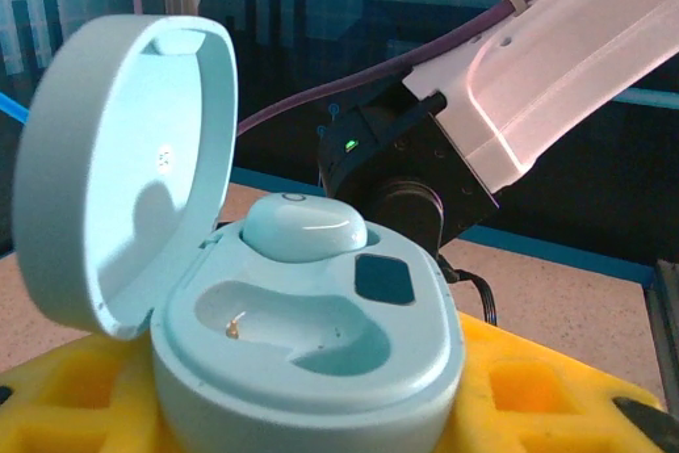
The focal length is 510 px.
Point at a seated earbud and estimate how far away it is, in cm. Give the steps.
Pixel: (302, 229)
Opposite edges: (240, 228), (367, 228)
Size in the image = 367 - 240 = 127 px
True size: about 2.1 cm
Distance = focal length * true size / size in the image = 510 * 2.1 / 127 = 8.4 cm
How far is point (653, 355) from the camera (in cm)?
49.0
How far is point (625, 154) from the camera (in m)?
0.62
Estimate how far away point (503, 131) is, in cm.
21.1
